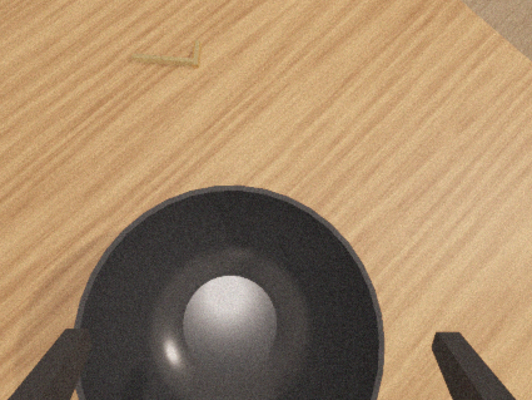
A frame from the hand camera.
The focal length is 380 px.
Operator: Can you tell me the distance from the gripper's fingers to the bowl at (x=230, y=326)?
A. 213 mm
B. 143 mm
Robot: B
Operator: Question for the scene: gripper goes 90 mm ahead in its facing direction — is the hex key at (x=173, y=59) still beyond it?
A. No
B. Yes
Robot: B
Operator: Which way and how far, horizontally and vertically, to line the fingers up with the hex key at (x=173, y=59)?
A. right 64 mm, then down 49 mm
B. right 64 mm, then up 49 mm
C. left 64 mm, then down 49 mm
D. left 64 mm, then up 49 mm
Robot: D
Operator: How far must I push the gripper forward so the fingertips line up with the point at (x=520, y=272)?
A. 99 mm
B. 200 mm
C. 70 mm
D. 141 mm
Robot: D
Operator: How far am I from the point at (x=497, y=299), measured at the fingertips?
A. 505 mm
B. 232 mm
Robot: B
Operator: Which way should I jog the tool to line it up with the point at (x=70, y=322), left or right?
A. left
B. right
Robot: A
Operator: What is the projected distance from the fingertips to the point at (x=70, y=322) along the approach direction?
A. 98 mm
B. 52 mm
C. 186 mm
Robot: A
